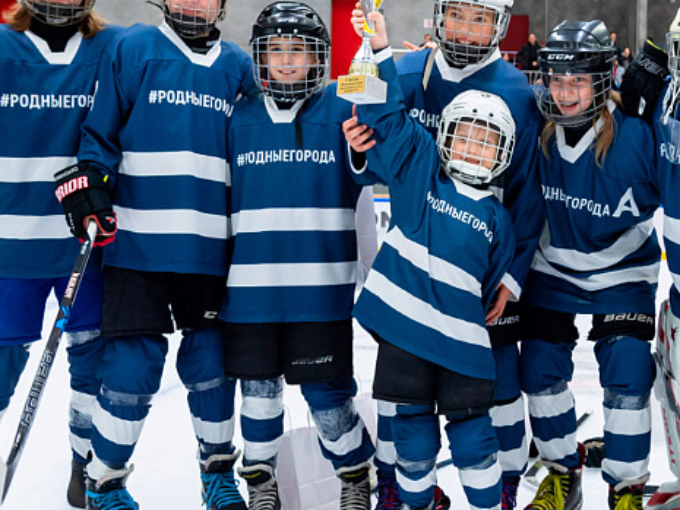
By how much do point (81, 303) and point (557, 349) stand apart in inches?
54.6

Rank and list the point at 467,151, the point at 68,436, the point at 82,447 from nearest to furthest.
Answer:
the point at 467,151, the point at 82,447, the point at 68,436

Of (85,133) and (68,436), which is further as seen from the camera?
(68,436)

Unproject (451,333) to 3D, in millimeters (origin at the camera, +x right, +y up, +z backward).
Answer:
(279, -198, -2355)

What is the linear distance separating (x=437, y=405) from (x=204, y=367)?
71 centimetres

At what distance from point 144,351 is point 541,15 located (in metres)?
13.9

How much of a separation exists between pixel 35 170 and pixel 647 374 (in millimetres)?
1791

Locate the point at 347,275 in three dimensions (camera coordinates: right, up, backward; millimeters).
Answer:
(22, -58, -2690)

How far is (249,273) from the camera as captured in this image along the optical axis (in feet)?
8.58

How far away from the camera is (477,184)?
2.41 meters

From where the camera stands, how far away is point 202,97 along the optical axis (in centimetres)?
267

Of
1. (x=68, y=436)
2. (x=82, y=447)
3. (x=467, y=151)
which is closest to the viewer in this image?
(x=467, y=151)

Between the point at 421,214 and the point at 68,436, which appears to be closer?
the point at 421,214

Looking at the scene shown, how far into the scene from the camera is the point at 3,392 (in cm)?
274

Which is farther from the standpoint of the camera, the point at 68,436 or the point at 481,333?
the point at 68,436

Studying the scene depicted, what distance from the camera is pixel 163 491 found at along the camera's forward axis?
313 cm

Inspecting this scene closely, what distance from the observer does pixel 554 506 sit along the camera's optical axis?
2.69m

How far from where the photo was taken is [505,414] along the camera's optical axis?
2.69m

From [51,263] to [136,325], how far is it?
0.34m

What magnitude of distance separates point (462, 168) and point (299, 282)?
57cm

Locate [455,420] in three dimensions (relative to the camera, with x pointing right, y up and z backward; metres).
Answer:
(0.29, -0.42, -2.39)

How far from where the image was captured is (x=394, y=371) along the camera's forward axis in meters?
2.38

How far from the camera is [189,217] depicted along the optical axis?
265cm
